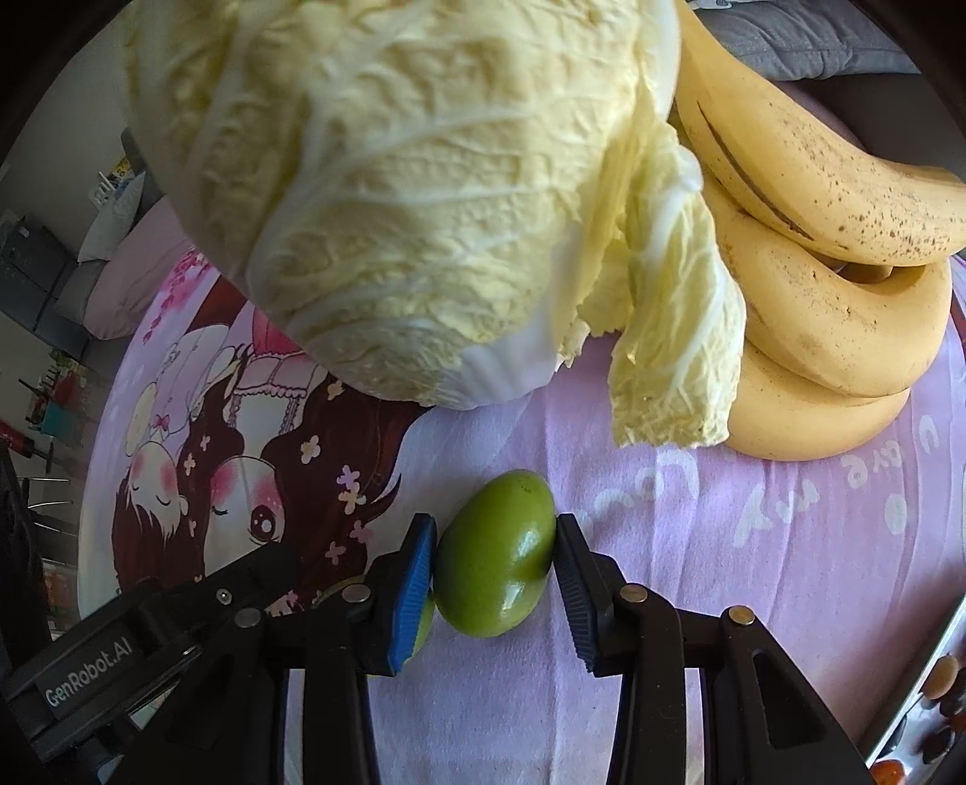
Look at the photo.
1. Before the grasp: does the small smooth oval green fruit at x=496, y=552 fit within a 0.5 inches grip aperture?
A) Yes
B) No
B)
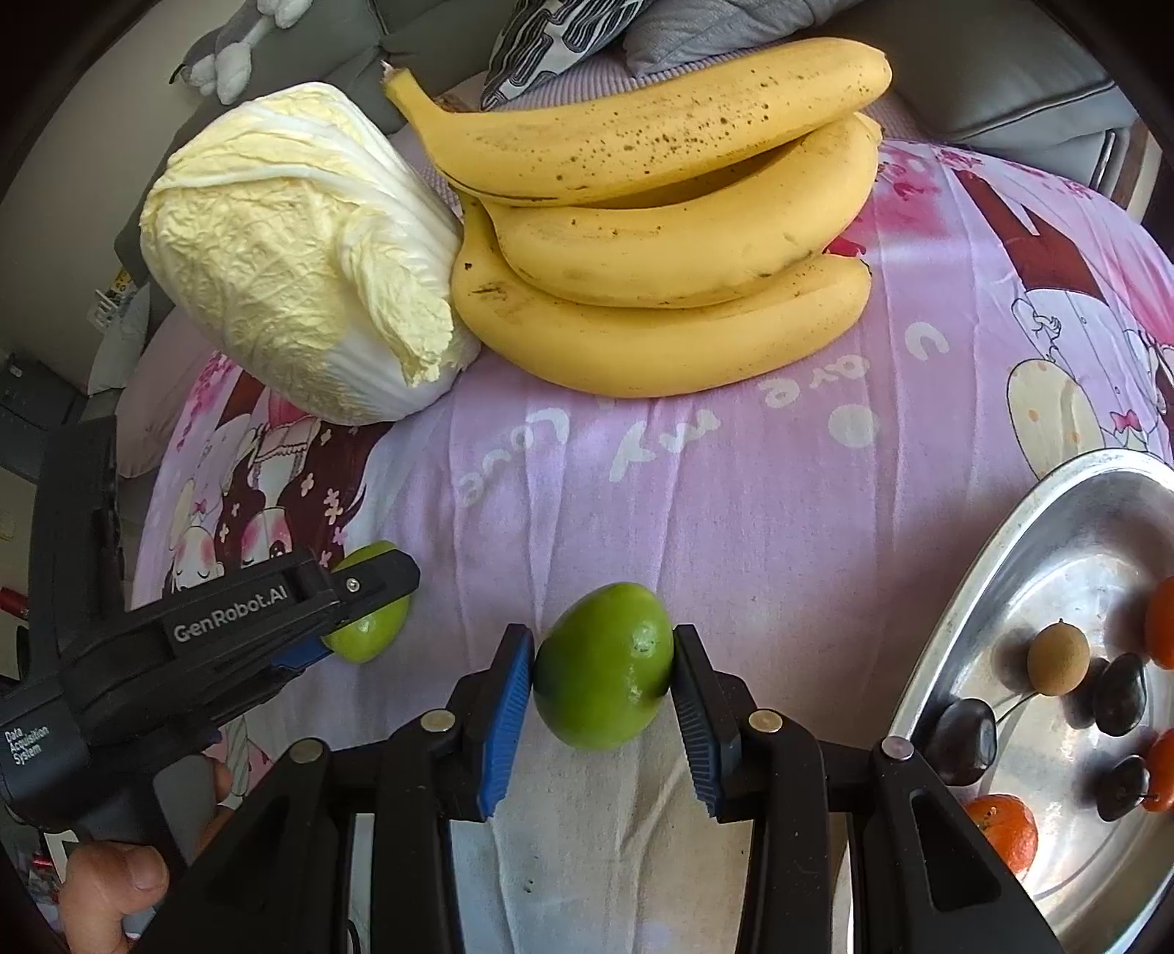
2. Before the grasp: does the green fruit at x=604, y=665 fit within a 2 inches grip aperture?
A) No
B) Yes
B)
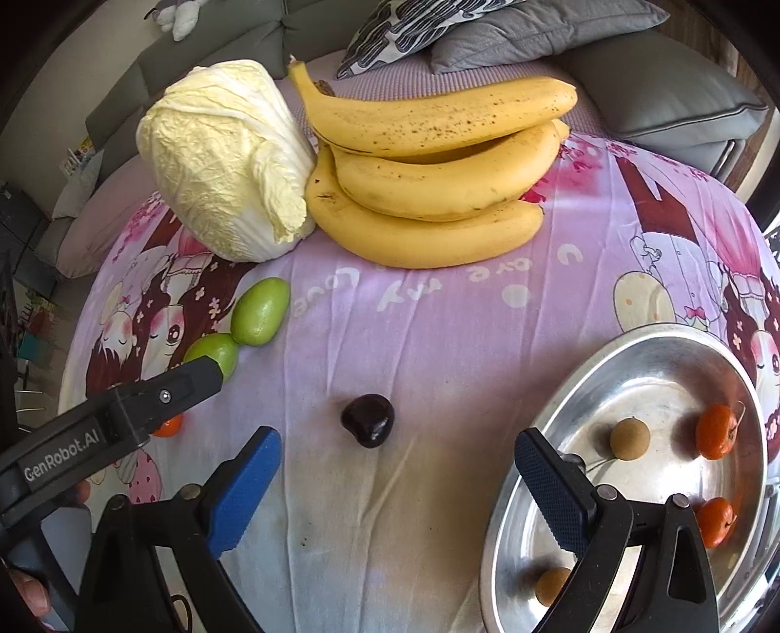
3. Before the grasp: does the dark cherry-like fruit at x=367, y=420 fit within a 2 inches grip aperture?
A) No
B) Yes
B)
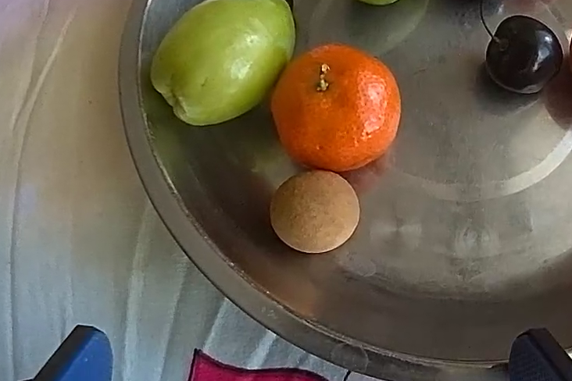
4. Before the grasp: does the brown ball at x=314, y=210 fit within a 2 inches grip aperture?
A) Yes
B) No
A)
